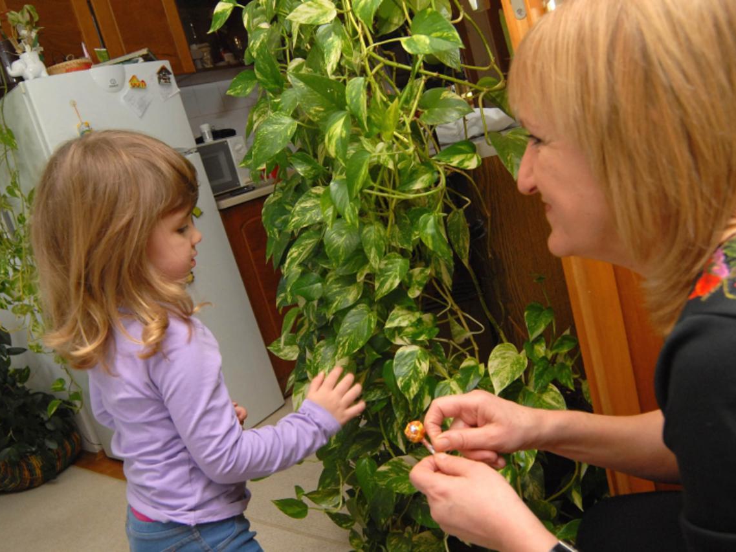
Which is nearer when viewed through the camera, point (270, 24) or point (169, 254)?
point (169, 254)

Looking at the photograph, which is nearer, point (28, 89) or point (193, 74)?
point (28, 89)

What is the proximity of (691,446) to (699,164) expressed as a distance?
26 centimetres

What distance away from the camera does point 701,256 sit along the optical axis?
0.65 m

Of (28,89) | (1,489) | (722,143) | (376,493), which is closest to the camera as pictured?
(722,143)

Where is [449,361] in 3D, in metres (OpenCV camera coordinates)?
(0.16, 0.17, 1.35)

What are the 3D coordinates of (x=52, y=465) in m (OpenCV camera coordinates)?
(-1.30, 0.78, 2.77)

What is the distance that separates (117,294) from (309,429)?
40cm

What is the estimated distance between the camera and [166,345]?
1075 millimetres

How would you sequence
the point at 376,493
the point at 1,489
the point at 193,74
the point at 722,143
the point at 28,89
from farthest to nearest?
1. the point at 193,74
2. the point at 1,489
3. the point at 28,89
4. the point at 376,493
5. the point at 722,143

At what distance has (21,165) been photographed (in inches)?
99.1

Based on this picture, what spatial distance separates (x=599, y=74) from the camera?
0.63 m

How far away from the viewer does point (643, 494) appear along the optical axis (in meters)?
1.04

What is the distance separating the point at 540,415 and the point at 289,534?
4.29 ft

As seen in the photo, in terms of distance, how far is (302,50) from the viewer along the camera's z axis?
4.71 ft

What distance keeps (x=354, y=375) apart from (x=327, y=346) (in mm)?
89

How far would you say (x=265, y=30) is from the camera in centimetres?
137

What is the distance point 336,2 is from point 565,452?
0.90 m

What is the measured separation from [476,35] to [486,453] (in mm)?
1202

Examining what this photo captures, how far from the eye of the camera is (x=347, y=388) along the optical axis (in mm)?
1232

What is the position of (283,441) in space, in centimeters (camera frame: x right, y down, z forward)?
(-14, 28, 114)

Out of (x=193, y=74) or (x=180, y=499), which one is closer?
(x=180, y=499)

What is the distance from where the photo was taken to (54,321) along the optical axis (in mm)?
1200
